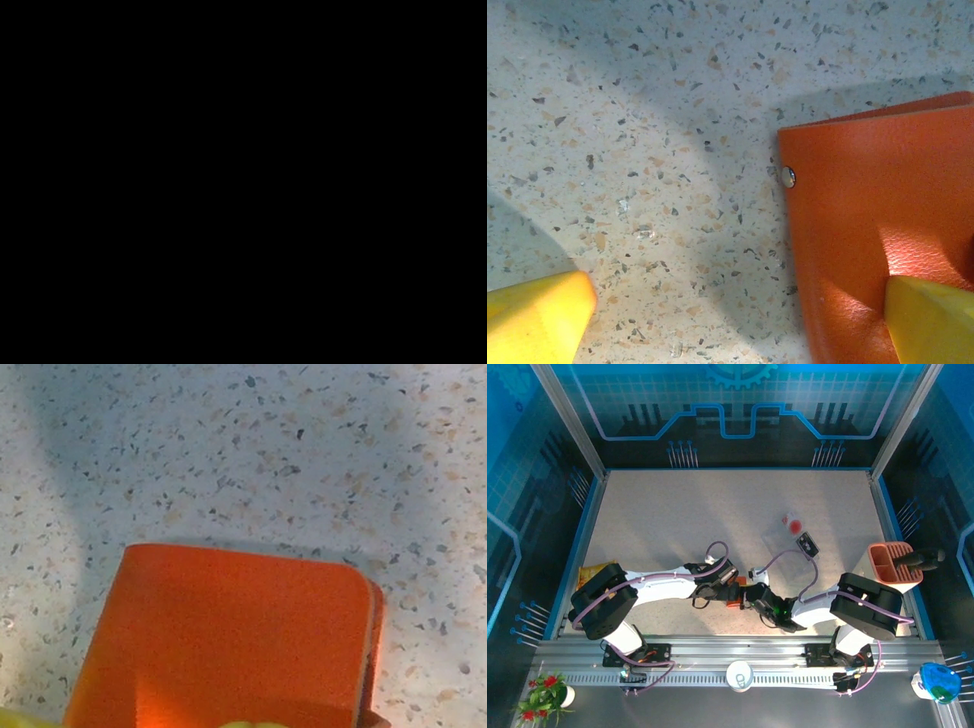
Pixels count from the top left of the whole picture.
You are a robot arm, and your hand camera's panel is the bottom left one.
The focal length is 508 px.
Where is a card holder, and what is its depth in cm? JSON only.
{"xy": [235, 634], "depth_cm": 10.9}
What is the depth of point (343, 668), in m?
0.10
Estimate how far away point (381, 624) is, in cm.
11.2
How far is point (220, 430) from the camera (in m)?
0.16
